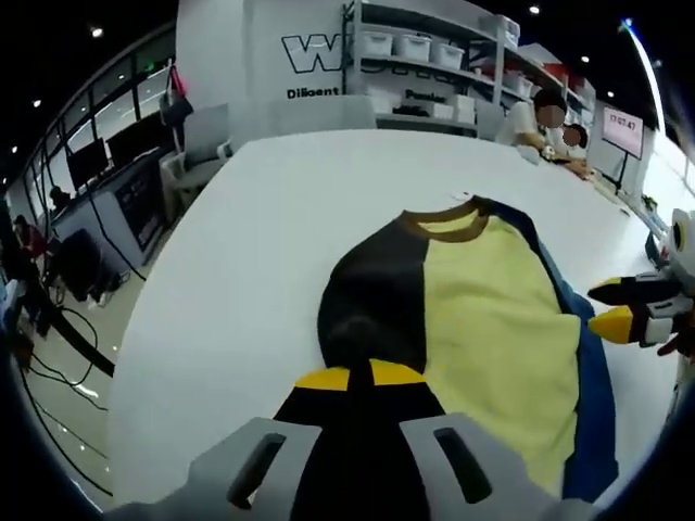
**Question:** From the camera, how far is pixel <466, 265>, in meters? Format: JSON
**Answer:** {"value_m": 0.19}

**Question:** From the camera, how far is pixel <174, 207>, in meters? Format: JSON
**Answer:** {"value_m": 1.63}

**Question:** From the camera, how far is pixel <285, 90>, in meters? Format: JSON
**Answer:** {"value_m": 1.78}

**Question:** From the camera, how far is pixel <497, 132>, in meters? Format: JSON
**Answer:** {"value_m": 1.36}

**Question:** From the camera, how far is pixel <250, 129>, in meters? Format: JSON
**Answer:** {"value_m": 1.89}

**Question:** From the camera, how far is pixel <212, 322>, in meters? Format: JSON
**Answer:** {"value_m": 0.17}

